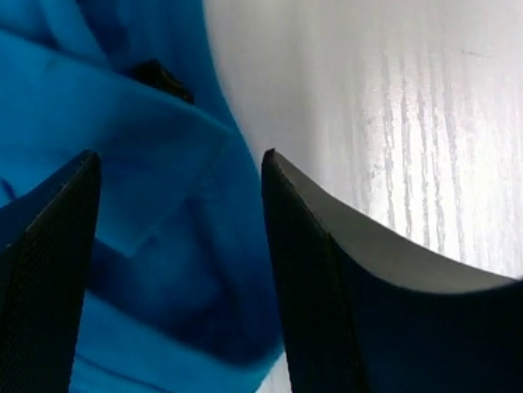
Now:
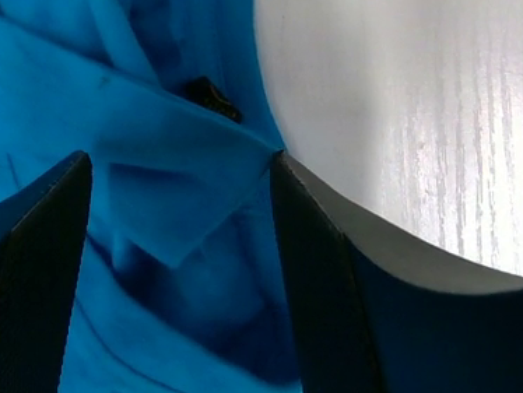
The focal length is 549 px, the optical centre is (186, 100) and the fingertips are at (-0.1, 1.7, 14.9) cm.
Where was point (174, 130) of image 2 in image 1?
[127, 113]
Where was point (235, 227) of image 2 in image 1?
[189, 211]
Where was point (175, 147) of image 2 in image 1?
[128, 131]
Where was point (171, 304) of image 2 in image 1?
[127, 293]
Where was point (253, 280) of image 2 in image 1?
[209, 263]
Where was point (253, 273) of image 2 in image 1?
[209, 256]
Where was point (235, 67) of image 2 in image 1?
[186, 49]
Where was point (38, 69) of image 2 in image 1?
out of view
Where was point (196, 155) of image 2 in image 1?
[151, 138]
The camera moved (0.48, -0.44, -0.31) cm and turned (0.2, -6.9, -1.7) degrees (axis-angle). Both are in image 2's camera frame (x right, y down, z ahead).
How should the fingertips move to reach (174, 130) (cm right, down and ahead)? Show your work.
Same point in image 1: (127, 113)
Lens distortion: small
Corrected for the turn = (127, 113) rotated by (-0.2, 6.9, 1.7) degrees = (193, 114)
Parallax in x = 193 - 174 = 19 px
Pixels from centre = 193 - 186 = 7 px
Depth = (focal length * move right - pixels from centre * move ahead) / parallax = (549 * 0.48 - 7 * (-0.31)) / 19 = (263.52 - (-2.17)) / 19 = 265.69 / 19 = 14.0 cm
Right of the camera = (x - centre x) * depth / focal length = (174 - 186) * 14.0 / 549 = -0.3 cm
Down from the camera = (y - centre y) * depth / focal length = (130 - 100) * 14.0 / 549 = 0.8 cm
Offset = (right, down, depth) - fingertips = (-0.3, 0.8, 14.0) - (-0.1, 1.7, 14.9) = (-0.2, -0.9, -0.9) cm
Between the fingers? maybe
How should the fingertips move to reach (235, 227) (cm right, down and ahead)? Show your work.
Same point in image 1: (189, 211)
Lens distortion: small
Corrected for the turn = (189, 211) rotated by (-0.2, 6.9, 1.7) degrees = (252, 215)
Parallax in x = 252 - 235 = 17 px
Pixels from centre = 252 - 186 = 66 px
Depth = (focal length * move right - pixels from centre * move ahead) / parallax = (549 * 0.48 - 66 * (-0.31)) / 17 = (263.52 - (-20.46)) / 17 = 283.98 / 17 = 16.7 cm
Right of the camera = (x - centre x) * depth / focal length = (235 - 186) * 16.7 / 549 = 1.5 cm
Down from the camera = (y - centre y) * depth / focal length = (227 - 100) * 16.7 / 549 = 3.9 cm
Offset = (right, down, depth) - fingertips = (1.5, 3.9, 16.7) - (-0.1, 1.7, 14.9) = (1.6, 2.2, 1.8) cm
Between the fingers? no
